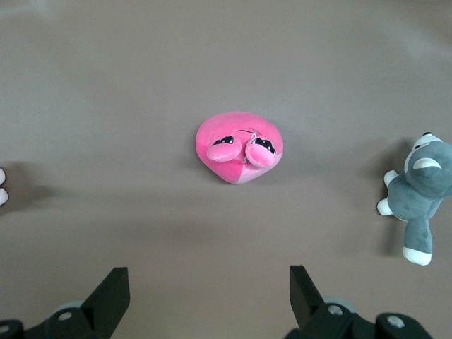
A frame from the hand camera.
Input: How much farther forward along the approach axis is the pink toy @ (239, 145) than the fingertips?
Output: 0.318 metres in the pointing direction.
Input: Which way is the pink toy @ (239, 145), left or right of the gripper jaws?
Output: Right, that's it.
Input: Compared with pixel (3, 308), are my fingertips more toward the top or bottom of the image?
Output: The fingertips are nearer the top of the image than pixel (3, 308).
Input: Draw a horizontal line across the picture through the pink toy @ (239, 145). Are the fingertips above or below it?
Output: In the picture, the fingertips are below the pink toy @ (239, 145).
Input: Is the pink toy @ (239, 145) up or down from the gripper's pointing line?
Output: Go up.
